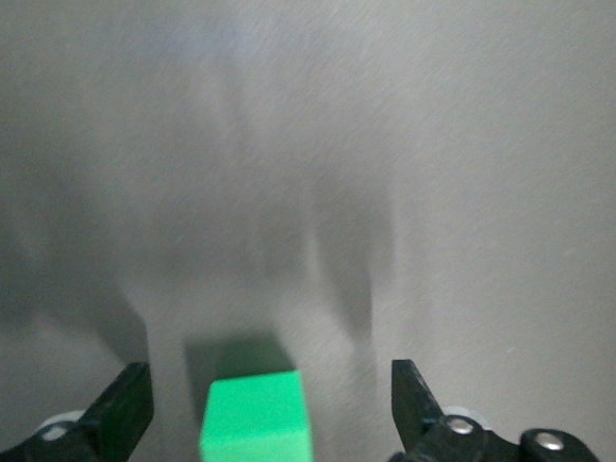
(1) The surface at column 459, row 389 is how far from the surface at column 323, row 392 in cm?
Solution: They're about 6.0cm apart.
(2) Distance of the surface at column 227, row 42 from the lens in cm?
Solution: Around 14.3cm.
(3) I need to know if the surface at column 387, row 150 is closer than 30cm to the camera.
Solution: Yes.
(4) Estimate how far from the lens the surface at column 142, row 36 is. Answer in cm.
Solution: Estimated at 13.9cm.
